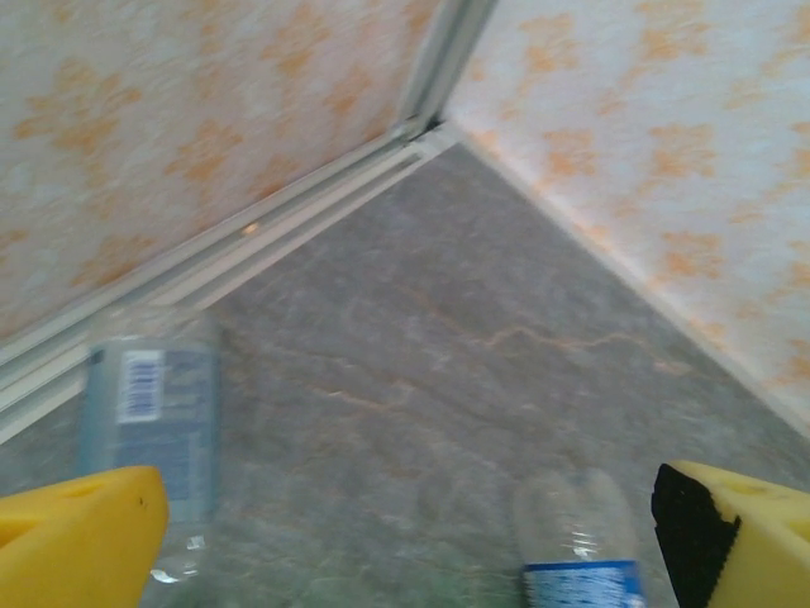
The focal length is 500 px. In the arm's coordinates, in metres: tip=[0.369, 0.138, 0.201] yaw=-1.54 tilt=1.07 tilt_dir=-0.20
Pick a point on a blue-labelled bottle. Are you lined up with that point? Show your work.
Blue-labelled bottle: at (581, 551)
Spot straight below the gripper: (263, 573)
Error right in the picture ≈ 0.148 m
Error up in the picture ≈ 0.009 m
Picture right, in the arm's axes = (cos(yaw), sin(yaw)) = (cos(-1.54), sin(-1.54)) = (0.031, -1.000)
Picture up, in the arm's axes = (-sin(yaw), cos(yaw)) = (1.000, 0.031)
Move = error right × picture right + error up × picture up = 0.148 × (0.031, -1.000) + 0.009 × (1.000, 0.031) = (0.014, -0.148) m
New position = tip + move = (0.369, 0.138) + (0.014, -0.148) = (0.383, -0.010) m
Distance to move = √(0.014² + (-0.148)²) = 0.149 m
Lined up (within 0.02 m)? 0.149 ≥ 0.02, so no
